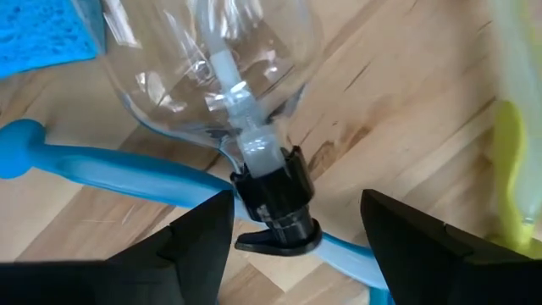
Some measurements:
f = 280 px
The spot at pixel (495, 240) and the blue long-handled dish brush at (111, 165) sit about 21.6 cm from each other.
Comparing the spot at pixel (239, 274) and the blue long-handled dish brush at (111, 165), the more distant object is the spot at pixel (239, 274).
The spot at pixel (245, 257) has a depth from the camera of 16.7 cm.
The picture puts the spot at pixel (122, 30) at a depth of 12.7 cm.
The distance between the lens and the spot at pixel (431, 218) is 7.9 cm.
